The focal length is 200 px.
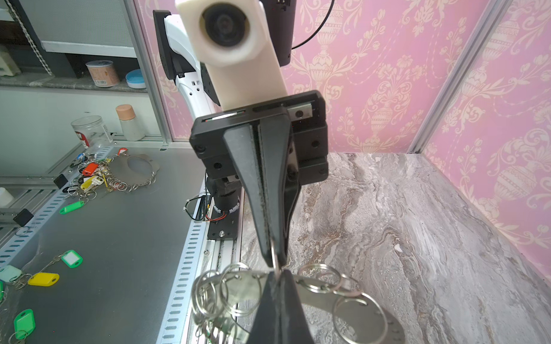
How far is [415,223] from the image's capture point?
56.2cm

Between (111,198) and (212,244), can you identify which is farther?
(111,198)

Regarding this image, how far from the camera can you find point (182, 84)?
424mm

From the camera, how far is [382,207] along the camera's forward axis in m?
0.595

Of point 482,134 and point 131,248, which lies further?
point 482,134

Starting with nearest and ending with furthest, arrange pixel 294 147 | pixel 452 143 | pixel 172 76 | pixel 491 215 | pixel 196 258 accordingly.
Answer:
pixel 294 147, pixel 172 76, pixel 196 258, pixel 491 215, pixel 452 143

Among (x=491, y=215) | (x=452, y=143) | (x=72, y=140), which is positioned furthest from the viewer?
(x=72, y=140)

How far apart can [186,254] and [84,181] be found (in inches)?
14.99

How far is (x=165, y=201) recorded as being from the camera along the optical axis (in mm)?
559

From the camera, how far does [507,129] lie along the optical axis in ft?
1.832

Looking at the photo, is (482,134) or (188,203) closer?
(188,203)

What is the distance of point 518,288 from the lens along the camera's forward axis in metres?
0.446

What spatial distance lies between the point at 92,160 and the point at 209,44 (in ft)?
2.554

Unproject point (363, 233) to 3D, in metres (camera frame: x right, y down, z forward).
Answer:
(0.231, 0.150, 0.528)

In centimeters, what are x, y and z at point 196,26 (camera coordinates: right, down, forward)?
(-3.6, -6.3, 9.1)

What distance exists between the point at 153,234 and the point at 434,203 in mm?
800

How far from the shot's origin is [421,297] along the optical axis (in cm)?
42.2

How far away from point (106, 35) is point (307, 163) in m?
0.802

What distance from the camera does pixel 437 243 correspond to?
51.9 centimetres

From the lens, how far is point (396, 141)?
2.791 feet

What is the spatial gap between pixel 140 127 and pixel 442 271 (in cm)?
101.1

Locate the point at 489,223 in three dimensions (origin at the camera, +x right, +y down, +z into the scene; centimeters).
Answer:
(62.7, 14.0, 58.1)

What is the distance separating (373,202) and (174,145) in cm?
70.6
